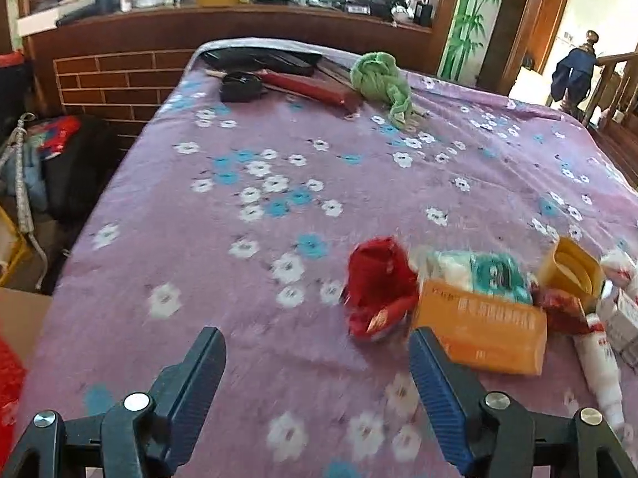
If a grasp were aimed at the exact centre of this view, on which side of the gripper would the yellow cup be, left or right? -> right
If the red wrapper tows the yellow cup behind it, which way is the pair heading in the image, right or left? -> left
